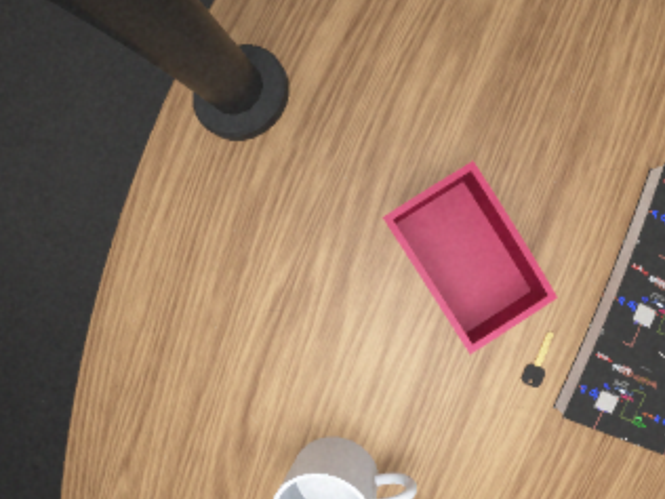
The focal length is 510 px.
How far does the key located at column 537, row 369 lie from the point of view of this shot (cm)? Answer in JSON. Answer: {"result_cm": 41.5}
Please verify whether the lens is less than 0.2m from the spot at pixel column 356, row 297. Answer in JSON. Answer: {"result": false}
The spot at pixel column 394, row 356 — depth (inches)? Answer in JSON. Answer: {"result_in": 17.2}
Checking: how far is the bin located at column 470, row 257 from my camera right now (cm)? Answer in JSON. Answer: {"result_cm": 42.6}
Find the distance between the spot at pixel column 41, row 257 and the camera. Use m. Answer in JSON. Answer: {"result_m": 1.348}
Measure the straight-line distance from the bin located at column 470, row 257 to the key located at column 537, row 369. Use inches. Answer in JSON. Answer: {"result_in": 4.6}
